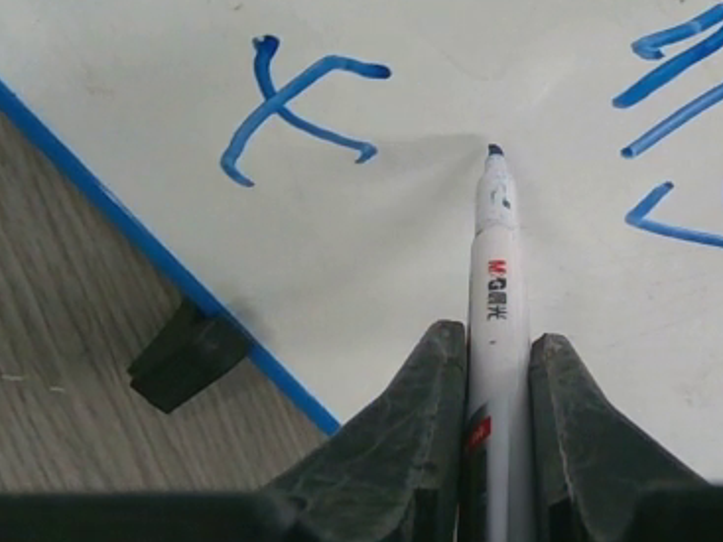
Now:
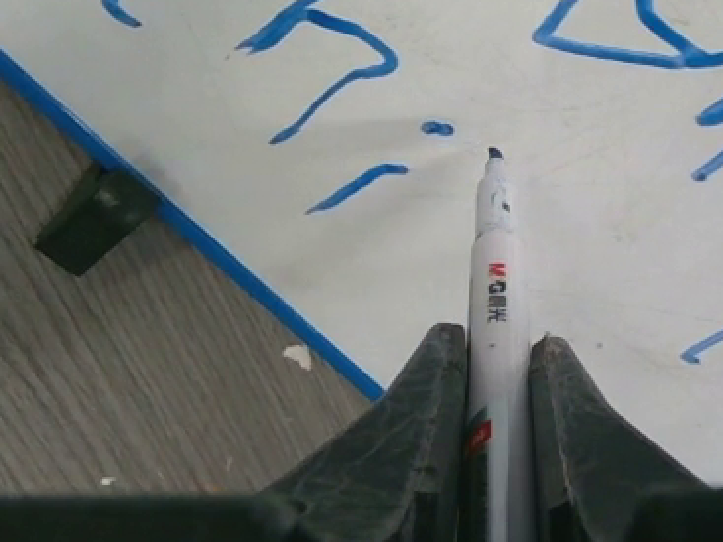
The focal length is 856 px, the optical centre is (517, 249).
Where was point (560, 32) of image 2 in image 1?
[652, 215]
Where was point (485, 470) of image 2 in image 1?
on the gripper
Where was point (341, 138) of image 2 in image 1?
[432, 297]
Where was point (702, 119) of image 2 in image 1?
out of view
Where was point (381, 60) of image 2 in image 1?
hidden
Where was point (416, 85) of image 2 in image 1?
hidden
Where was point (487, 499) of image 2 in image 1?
on the gripper
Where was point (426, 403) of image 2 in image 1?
on the gripper
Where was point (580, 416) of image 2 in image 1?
on the gripper
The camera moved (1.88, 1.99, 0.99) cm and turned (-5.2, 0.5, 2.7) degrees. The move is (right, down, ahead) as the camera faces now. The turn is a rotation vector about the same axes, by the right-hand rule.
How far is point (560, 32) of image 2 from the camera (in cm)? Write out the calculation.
Match in image 1: (652, 215)
Lens distortion: small
Corrected for the turn = (652, 215) rotated by (5.2, -0.5, -2.7) degrees = (642, 131)
Parallax in y = 131 - 32 = 99 px
Pixels from centre = 131 - 249 = -118 px
Depth = (focal length * move down - pixels from centre * move ahead) / parallax = (856 * 1.99 - (-118) * 0.99) / 99 = (1703.44 - (-116.82)) / 99 = 1820.26 / 99 = 18.4 cm
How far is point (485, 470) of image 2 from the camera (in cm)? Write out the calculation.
Match in image 1: it moves with the camera, so can't triangulate
Depth: about 10.8 cm
